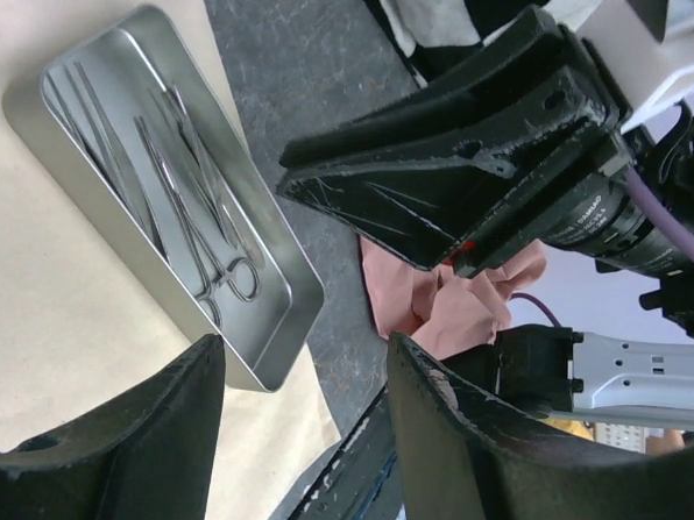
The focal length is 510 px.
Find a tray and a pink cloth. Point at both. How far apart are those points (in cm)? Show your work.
Tray: pixel (133, 58), depth: about 25.6 cm
Pink cloth: pixel (441, 307), depth: about 49.9 cm
Difference across the image: about 26.2 cm
Depth difference = 49.9 - 25.6 = 24.3 cm
Total distance = sqrt(difference across the image^2 + depth difference^2) = sqrt(26.2^2 + 24.3^2) = 35.7 cm
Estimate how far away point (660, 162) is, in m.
0.212
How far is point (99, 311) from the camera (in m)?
0.233
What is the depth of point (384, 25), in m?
0.508
